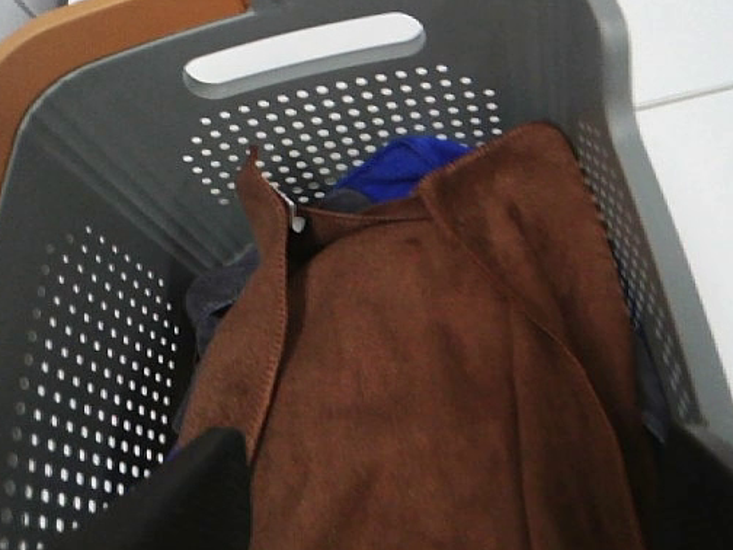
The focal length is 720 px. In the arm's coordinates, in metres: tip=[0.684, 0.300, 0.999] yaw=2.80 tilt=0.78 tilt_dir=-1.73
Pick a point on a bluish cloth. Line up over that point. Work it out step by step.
Bluish cloth: at (397, 169)
Where the gripper would land: (519, 542)
Error right in the picture ≈ -0.068 m
Error up in the picture ≈ 0.206 m
Picture right, in the arm's axes = (cos(yaw), sin(yaw)) = (cos(2.80), sin(2.80)) = (-0.942, 0.335)
Picture up, in the arm's axes = (-sin(yaw), cos(yaw)) = (-0.335, -0.942)
Move = error right * picture right + error up * picture up = -0.068 * (-0.942, 0.335) + 0.206 * (-0.335, -0.942) = (-0.005, -0.217) m
Target = tip + move = (0.684, 0.300) + (-0.005, -0.217) = (0.679, 0.083) m
Length of the move = sqrt((-0.005)^2 + (-0.217)^2) = 0.217 m
Lined up to begin with (within 0.02 m)? 0.217 >= 0.02, so no
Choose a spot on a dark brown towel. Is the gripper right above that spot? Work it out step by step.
Dark brown towel: at (426, 454)
Where the gripper would land: (519, 542)
Error right in the picture ≈ -0.035 m
Error up in the picture ≈ 0.032 m
Picture right, in the arm's axes = (cos(yaw), sin(yaw)) = (cos(2.80), sin(2.80)) = (-0.942, 0.335)
Picture up, in the arm's axes = (-sin(yaw), cos(yaw)) = (-0.335, -0.942)
Move = error right * picture right + error up * picture up = -0.035 * (-0.942, 0.335) + 0.032 * (-0.335, -0.942) = (0.022, -0.042) m
Target = tip + move = (0.684, 0.300) + (0.022, -0.042) = (0.706, 0.258) m
Length of the move = sqrt(0.022^2 + (-0.042)^2) = 0.047 m
Lined up (within 0.02 m)? 0.047 >= 0.02, so no
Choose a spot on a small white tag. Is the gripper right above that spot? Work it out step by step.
Small white tag: at (298, 220)
Where the gripper would land: (519, 542)
Error right in the picture ≈ -0.109 m
Error up in the picture ≈ 0.157 m
Picture right, in the arm's axes = (cos(yaw), sin(yaw)) = (cos(2.80), sin(2.80)) = (-0.942, 0.335)
Picture up, in the arm's axes = (-sin(yaw), cos(yaw)) = (-0.335, -0.942)
Move = error right * picture right + error up * picture up = -0.109 * (-0.942, 0.335) + 0.157 * (-0.335, -0.942) = (0.050, -0.184) m
Target = tip + move = (0.684, 0.300) + (0.050, -0.184) = (0.734, 0.116) m
Length of the move = sqrt(0.050^2 + (-0.184)^2) = 0.191 m
Lined up (within 0.02 m)? 0.191 >= 0.02, so no
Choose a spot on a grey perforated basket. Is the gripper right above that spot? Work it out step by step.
Grey perforated basket: at (106, 351)
Where the gripper would land: (519, 542)
Error right in the picture ≈ -0.199 m
Error up in the picture ≈ 0.092 m
Picture right, in the arm's axes = (cos(yaw), sin(yaw)) = (cos(2.80), sin(2.80)) = (-0.942, 0.335)
Picture up, in the arm's axes = (-sin(yaw), cos(yaw)) = (-0.335, -0.942)
Move = error right * picture right + error up * picture up = -0.199 * (-0.942, 0.335) + 0.092 * (-0.335, -0.942) = (0.157, -0.153) m
Target = tip + move = (0.684, 0.300) + (0.157, -0.153) = (0.841, 0.147) m
Length of the move = sqrt(0.157^2 + (-0.153)^2) = 0.219 m
Lined up (within 0.02 m)? 0.219 >= 0.02, so no
